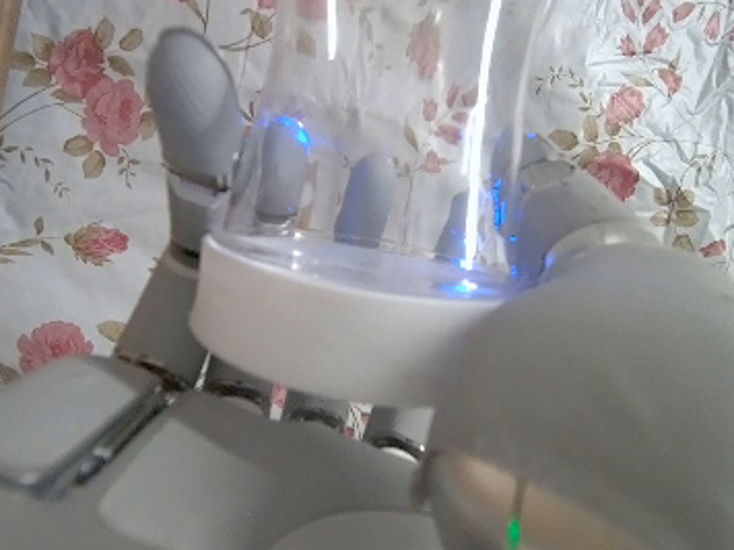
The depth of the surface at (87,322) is 396 millimeters.
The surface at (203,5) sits 421 millimeters from the camera.
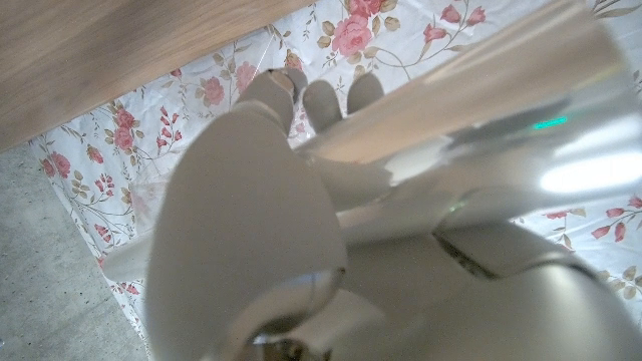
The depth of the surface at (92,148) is 586 millimeters.
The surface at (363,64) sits 358 millimeters from the camera.
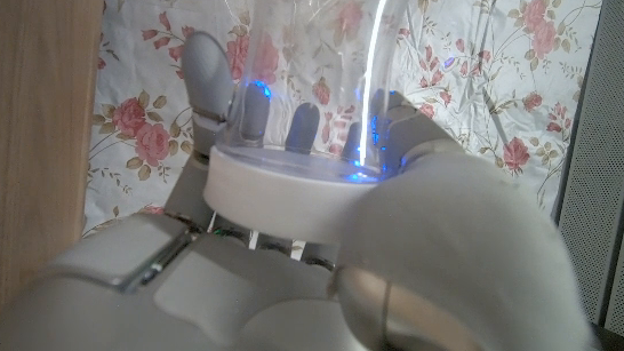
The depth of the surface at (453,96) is 492 millimeters.
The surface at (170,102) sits 397 millimeters from the camera.
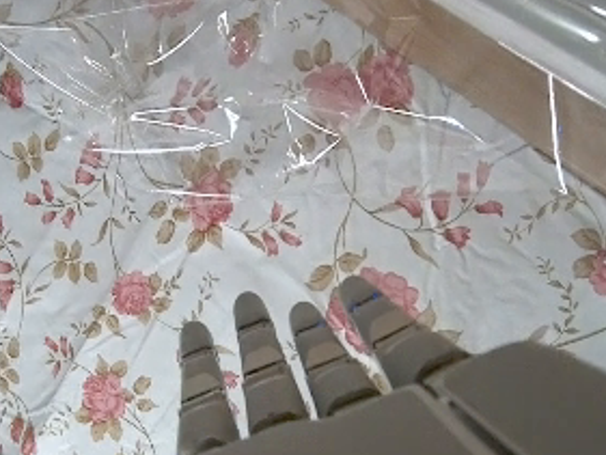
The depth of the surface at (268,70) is 513 millimeters.
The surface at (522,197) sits 501 millimeters from the camera.
